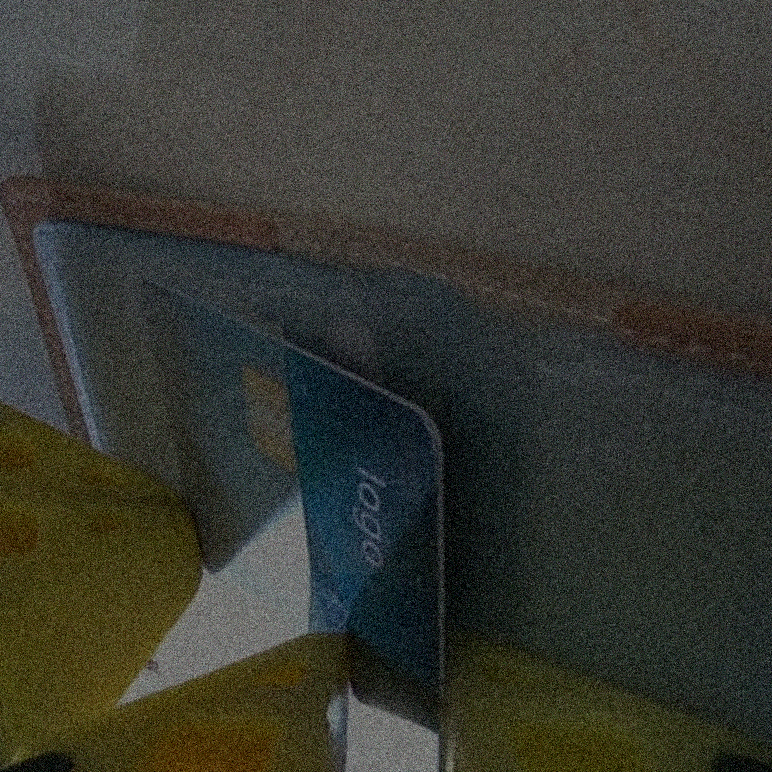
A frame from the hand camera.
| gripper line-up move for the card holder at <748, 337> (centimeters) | right 2.8 and up 4.8 |
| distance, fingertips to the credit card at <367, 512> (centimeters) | 2.2 |
